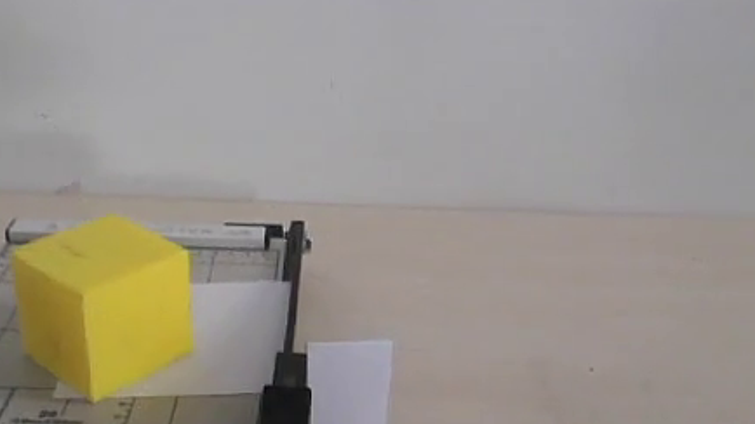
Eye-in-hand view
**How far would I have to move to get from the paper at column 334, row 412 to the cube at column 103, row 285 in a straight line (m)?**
Approx. 0.144 m

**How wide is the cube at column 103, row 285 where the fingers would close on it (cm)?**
Approx. 8.9 cm

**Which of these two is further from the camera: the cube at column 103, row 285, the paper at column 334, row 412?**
The paper

